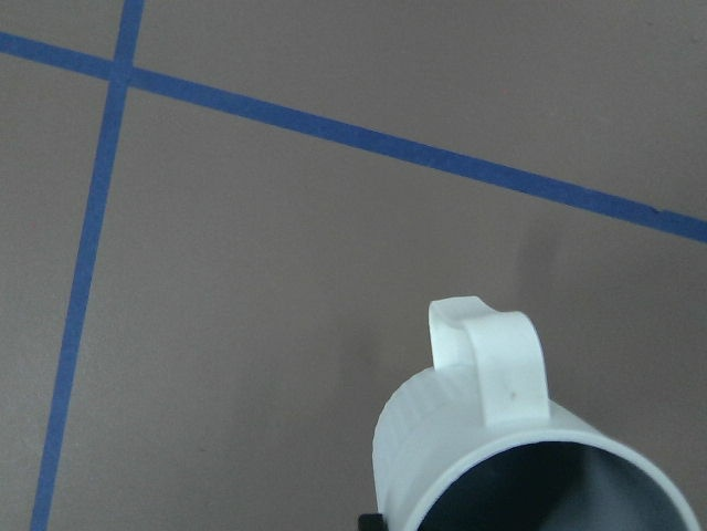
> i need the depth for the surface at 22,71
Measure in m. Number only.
0.259
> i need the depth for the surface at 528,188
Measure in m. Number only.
0.244
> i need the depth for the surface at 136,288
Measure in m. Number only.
0.271
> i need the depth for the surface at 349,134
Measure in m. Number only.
0.249
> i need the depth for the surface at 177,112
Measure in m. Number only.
0.255
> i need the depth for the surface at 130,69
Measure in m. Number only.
0.254
